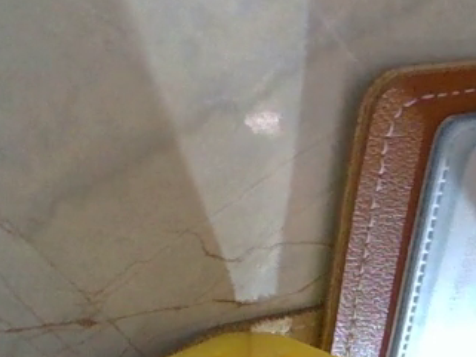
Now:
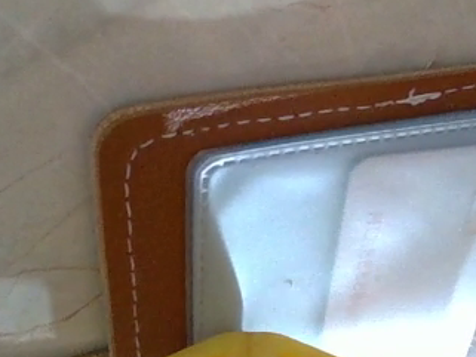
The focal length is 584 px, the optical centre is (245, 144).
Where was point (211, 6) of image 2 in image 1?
[470, 5]
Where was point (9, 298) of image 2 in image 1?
[260, 268]
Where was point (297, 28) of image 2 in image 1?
out of view
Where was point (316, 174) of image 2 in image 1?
out of view
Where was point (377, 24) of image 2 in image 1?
out of view
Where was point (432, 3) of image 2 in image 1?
out of view
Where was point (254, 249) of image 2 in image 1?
out of view
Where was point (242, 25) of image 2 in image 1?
out of view
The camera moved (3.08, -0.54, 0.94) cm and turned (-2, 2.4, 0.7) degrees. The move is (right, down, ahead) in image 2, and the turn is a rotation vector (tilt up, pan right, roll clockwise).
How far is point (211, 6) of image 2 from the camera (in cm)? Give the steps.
Match in image 1: (470, 5)
Lens distortion: small
Without the rotation = (470, 5) rotated by (2, -2.4, -0.7) degrees = (442, -17)
Shift in x = 442 - 211 = 231 px
Pixels from centre = 442 - 245 = 197 px
Depth = (focal length · move right - pixels from centre · move ahead) / shift = (584 · 3.08 - 197 · 0.94) / 231 = (1798.72 - 185.18) / 231 = 1613.54 / 231 = 7.0 cm
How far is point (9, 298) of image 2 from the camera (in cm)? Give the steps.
Match in image 1: (260, 268)
Lens distortion: small
Without the rotation = (260, 268) rotated by (2, -2.4, -0.7) degrees = (237, 247)
Shift in x = 237 - 9 = 228 px
Pixels from centre = 237 - 245 = -8 px
Depth = (focal length · move right - pixels from centre · move ahead) / shift = (584 · 3.08 - (-8) · 0.94) / 228 = (1798.72 - (-7.52)) / 228 = 1806.24 / 228 = 7.9 cm
